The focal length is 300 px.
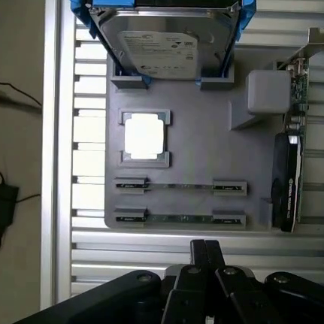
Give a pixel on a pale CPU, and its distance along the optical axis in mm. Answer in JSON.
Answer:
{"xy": [145, 137], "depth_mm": 327}

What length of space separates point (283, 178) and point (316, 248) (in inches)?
5.31

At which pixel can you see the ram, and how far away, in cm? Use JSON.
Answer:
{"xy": [180, 219], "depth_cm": 33.9}

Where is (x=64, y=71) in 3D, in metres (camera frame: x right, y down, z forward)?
(-0.115, -0.107, 0.358)

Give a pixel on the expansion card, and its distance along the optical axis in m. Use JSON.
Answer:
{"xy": [289, 174], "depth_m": 0.257}

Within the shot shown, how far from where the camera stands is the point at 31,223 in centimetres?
126.5

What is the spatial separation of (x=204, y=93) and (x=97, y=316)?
0.284 metres

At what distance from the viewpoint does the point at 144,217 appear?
330 millimetres

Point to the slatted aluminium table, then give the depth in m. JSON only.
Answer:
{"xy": [85, 245], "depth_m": 0.363}

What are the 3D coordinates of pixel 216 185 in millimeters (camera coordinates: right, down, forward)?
(59, 25, 318)

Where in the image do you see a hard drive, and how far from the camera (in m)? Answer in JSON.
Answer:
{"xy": [164, 34], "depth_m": 0.220}

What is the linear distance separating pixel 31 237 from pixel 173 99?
3.775 feet

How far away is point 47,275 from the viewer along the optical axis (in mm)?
361

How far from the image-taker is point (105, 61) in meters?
0.353

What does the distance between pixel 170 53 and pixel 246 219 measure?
0.199 m

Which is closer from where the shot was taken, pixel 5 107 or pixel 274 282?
pixel 274 282

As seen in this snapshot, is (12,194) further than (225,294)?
Yes

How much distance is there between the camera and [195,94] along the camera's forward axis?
13.16 inches

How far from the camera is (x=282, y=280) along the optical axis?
0.325 ft

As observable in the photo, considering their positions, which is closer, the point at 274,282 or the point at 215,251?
the point at 274,282

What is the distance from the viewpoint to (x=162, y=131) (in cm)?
32.6

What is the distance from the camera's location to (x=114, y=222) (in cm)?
34.7
